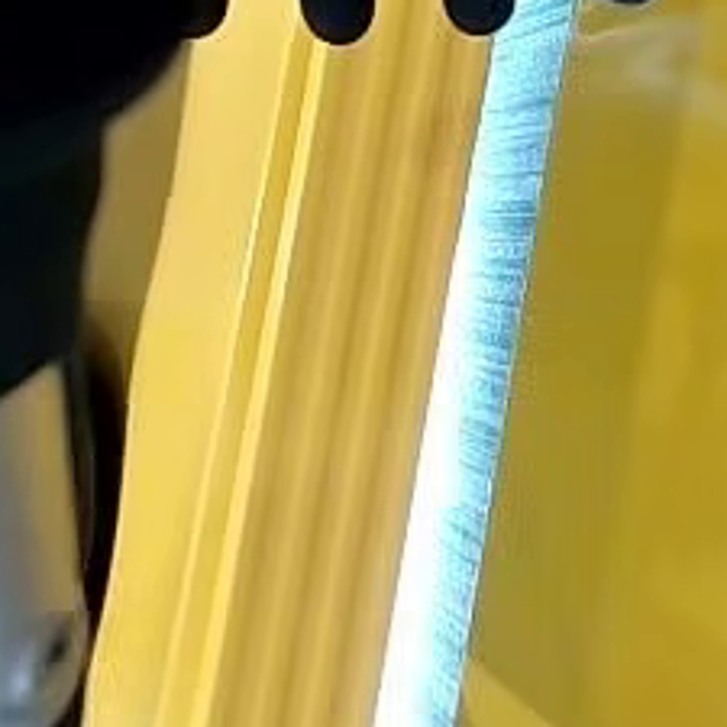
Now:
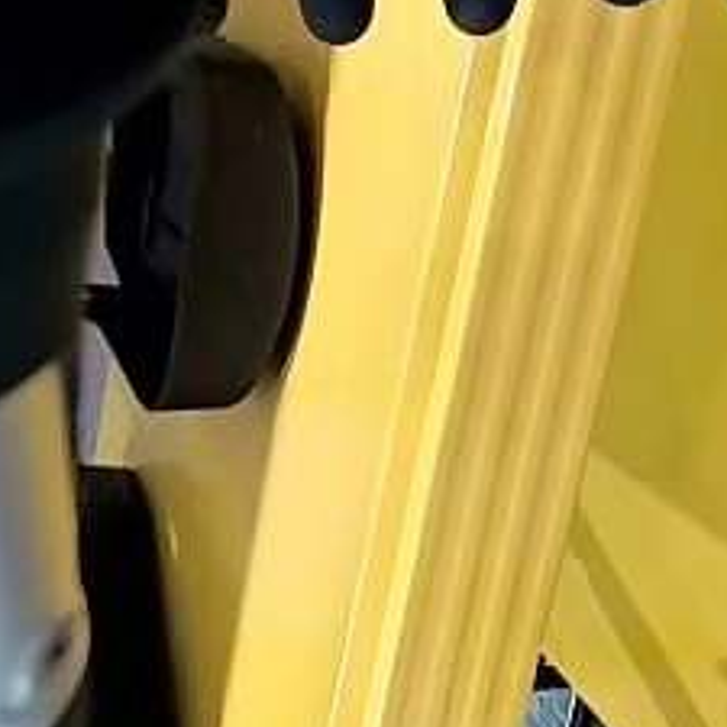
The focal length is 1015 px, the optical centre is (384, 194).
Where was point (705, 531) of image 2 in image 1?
out of view
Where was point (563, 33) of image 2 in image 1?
[327, 316]
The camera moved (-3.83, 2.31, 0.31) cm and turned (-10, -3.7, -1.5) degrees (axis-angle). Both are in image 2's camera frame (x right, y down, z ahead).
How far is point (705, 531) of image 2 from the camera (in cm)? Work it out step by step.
In image 1: out of view, so can't triangulate
Depth ≈ 65.7 cm
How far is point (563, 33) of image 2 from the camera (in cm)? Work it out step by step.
In image 1: (327, 316)
Lens distortion: small
Without the rotation = (327, 316) rotated by (10, 3.7, 1.5) degrees = (392, 137)
Parallax in x = 392 - 563 = -171 px
Pixels from centre = 392 - 384 = 8 px
Depth = (focal length · move right - pixels from centre · move ahead) / parallax = (1015 · (-3.83) - 8 · 0.31) / (-171) = (-3887.45 - 2.48) / (-171) = -3889.93 / (-171) = 22.7 cm
